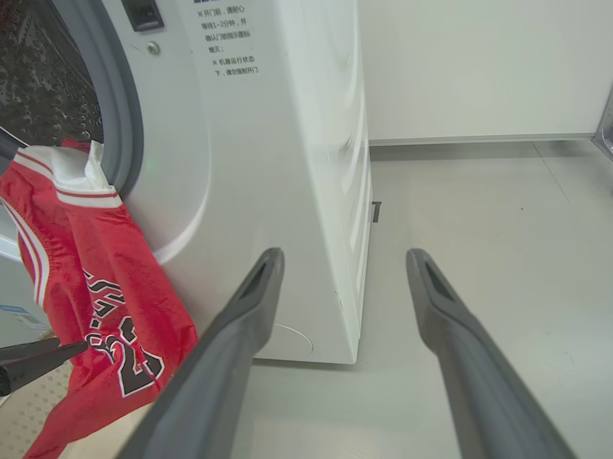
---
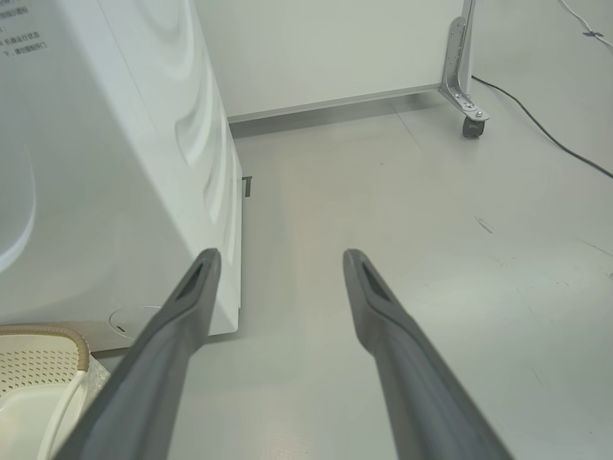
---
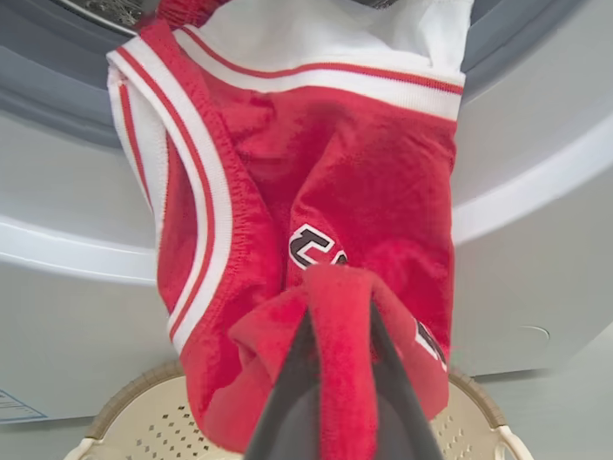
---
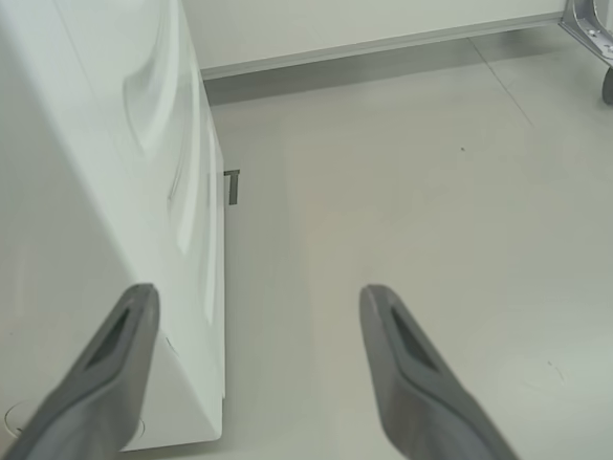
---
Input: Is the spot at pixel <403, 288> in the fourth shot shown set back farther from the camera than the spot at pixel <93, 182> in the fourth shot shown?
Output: yes
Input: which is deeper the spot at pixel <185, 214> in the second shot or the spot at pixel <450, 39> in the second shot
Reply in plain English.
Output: It would be the spot at pixel <450, 39> in the second shot.
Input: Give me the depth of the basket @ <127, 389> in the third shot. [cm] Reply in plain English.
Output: Maybe 27.8 cm.
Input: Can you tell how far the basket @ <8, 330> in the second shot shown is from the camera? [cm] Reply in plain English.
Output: Close to 32.4 cm.
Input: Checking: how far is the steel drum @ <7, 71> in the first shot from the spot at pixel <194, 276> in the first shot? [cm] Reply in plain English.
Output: About 46.4 cm apart.
